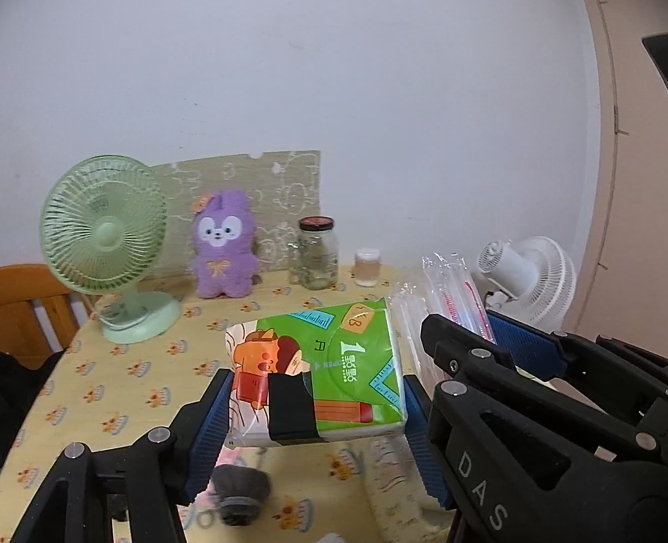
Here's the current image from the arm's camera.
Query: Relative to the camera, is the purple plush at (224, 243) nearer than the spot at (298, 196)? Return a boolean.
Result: true
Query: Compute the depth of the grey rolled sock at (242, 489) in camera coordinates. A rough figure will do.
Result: The camera is 0.21 m from the grey rolled sock at (242, 489).
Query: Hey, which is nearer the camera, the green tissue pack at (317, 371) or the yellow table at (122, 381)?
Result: Pretty sure it's the green tissue pack.
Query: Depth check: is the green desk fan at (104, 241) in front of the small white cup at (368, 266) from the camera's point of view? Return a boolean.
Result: true
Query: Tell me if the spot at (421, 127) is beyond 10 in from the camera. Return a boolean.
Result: true
